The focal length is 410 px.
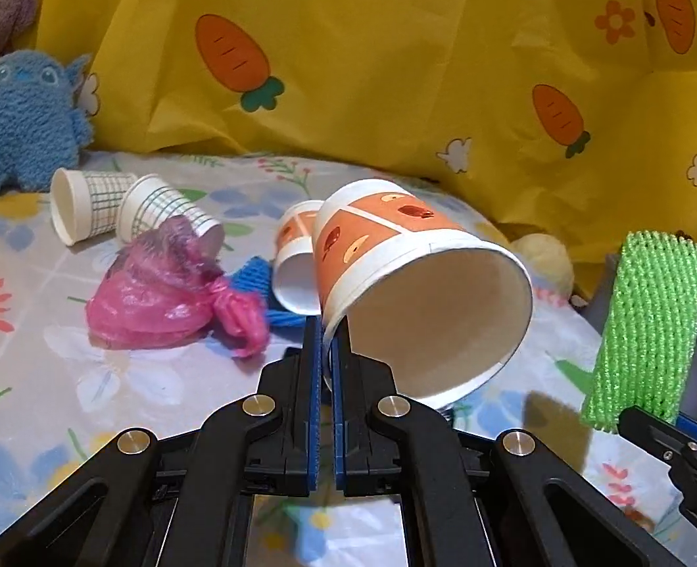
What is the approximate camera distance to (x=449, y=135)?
521 millimetres

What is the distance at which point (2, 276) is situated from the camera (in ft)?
0.764

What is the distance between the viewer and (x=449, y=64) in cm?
44.2

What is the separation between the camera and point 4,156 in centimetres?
29.4

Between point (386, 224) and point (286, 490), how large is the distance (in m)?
0.088

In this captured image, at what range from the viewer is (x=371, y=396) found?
89 mm

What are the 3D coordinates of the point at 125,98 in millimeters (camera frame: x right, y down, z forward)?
(-266, -214, 385)

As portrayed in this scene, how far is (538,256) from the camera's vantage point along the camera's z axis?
584 mm

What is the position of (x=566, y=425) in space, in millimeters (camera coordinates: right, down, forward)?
(175, 119, 276)

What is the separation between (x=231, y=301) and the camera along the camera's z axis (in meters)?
0.254

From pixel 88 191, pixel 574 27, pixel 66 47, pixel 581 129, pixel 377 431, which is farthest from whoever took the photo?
pixel 581 129

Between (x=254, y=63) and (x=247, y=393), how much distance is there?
0.454 meters

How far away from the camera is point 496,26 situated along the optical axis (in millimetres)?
503

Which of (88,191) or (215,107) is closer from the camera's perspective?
(88,191)

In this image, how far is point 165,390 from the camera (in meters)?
0.220

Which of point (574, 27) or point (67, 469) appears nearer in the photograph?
point (67, 469)

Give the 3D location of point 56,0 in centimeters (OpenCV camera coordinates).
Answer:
(-37.3, -34.7, 31.0)

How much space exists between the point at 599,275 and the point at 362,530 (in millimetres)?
711

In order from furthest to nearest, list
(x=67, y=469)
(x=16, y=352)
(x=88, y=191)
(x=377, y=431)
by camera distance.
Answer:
(x=88, y=191), (x=16, y=352), (x=67, y=469), (x=377, y=431)

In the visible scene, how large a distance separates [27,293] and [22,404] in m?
0.106

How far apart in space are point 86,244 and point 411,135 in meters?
0.432

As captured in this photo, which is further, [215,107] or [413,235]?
[215,107]

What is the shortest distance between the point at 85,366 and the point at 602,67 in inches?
32.88
